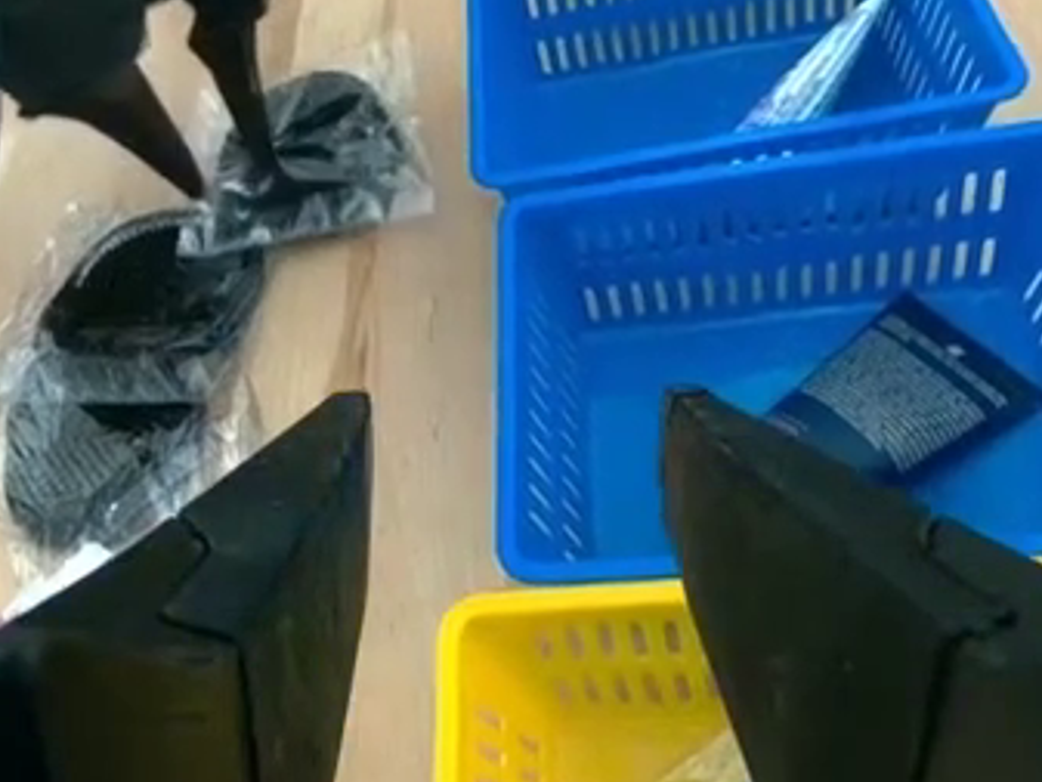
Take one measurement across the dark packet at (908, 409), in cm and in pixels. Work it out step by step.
True size ≈ 3.7 cm
Endpoints: (849, 344), (949, 454)
Size in the image = sqrt((949 - 849)^2 + (454 - 344)^2) = 149 px
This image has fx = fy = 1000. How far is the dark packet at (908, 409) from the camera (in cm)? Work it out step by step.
Depth = focal length * true size / size in the image = 1000 * 3.7 / 149 = 24.8 cm
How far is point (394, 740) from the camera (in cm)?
25.9
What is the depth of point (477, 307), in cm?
33.9
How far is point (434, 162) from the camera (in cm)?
38.8
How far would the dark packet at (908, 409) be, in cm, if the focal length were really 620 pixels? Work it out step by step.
Depth = focal length * true size / size in the image = 620 * 3.7 / 149 = 15.4 cm
